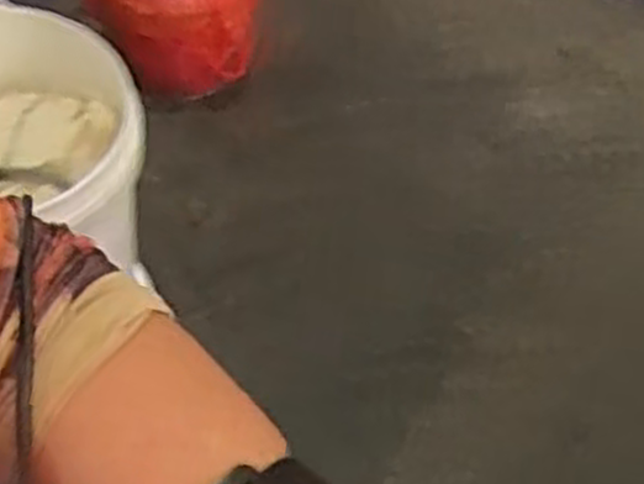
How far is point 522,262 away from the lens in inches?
66.27

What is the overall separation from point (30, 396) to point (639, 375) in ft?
4.61

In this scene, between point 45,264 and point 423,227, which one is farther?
point 423,227

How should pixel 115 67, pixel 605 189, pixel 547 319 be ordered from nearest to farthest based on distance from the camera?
1. pixel 115 67
2. pixel 547 319
3. pixel 605 189

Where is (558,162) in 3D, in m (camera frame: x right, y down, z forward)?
(0.455, -0.153, 1.945)

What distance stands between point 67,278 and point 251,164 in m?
1.34

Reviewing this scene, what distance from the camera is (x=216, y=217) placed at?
1.69 meters

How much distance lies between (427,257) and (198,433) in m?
1.42

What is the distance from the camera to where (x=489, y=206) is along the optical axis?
175.6cm

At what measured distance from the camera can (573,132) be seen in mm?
1987

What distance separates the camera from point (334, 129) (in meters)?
1.97

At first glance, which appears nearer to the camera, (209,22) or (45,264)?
(45,264)

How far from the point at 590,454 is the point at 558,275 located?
0.997 feet

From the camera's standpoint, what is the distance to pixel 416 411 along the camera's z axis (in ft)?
5.37

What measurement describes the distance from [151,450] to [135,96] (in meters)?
0.69

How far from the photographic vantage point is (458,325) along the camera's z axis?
5.505 ft

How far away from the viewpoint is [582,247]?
1.74 metres

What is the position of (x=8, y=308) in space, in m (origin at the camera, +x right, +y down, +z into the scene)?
(-0.111, 0.023, 0.346)

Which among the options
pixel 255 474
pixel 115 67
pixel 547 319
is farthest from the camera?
pixel 547 319

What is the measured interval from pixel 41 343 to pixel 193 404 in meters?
0.06

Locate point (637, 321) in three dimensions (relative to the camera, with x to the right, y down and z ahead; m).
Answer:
(0.517, 0.131, 1.655)

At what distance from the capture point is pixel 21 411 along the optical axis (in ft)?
1.13

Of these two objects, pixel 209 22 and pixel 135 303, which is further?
pixel 209 22
